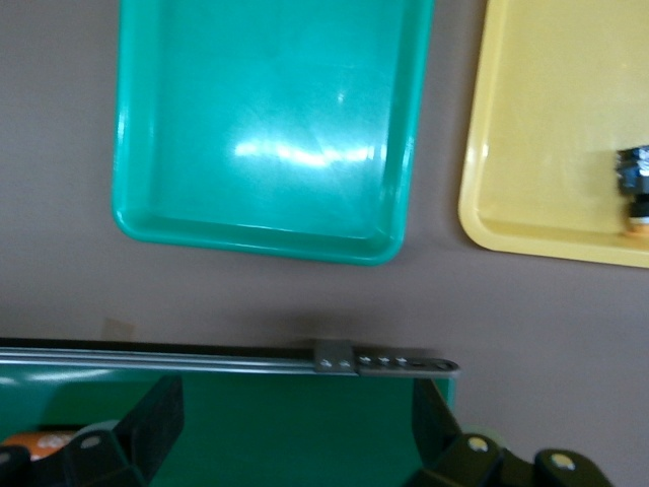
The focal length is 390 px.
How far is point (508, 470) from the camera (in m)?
0.100
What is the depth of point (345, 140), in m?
0.349
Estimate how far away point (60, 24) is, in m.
0.340
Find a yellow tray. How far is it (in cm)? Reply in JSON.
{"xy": [562, 100], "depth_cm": 34.1}
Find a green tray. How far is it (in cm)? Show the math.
Location: (269, 112)
Edges: (117, 120), (415, 133)
Apparent size = sqrt((415 - 117)**2 + (133 - 120)**2) = 298 px
True size ~ 25.0 cm
Depth = focal length * true size / apparent size = 390 * 25.0 / 298 = 32.7 cm
